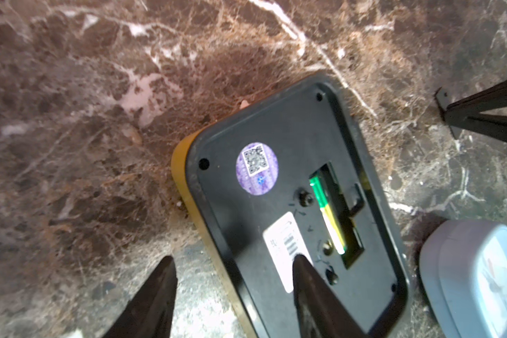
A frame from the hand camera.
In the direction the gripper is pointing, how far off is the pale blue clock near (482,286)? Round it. 5 cm in the pointing direction.
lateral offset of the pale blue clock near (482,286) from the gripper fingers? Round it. Roughly 19 cm right.
